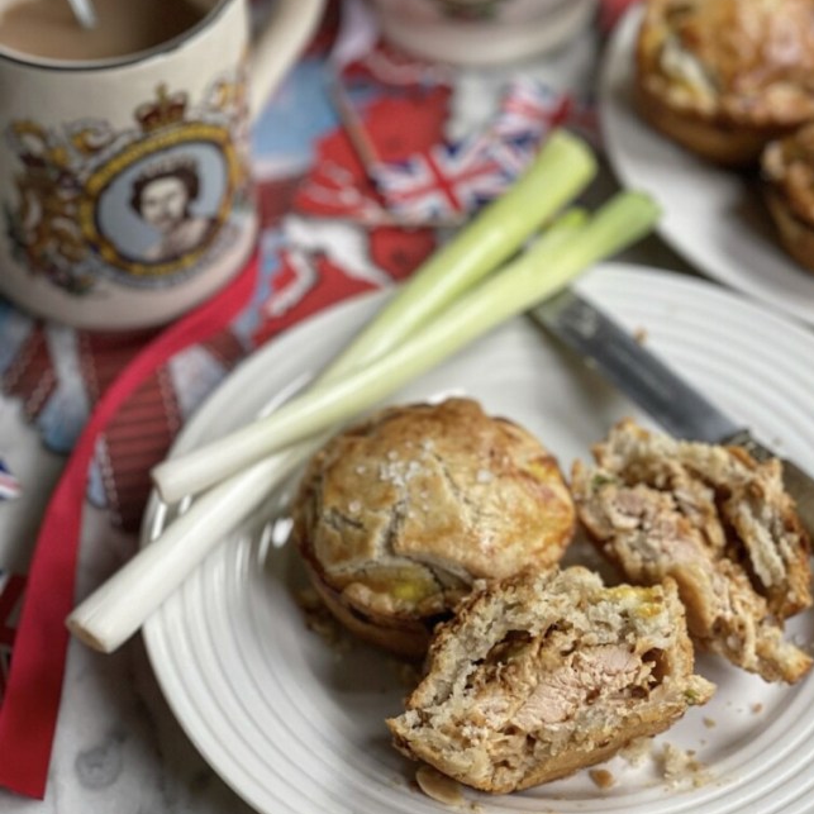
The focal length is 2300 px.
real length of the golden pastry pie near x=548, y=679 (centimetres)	7.2
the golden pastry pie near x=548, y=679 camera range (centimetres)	53.5
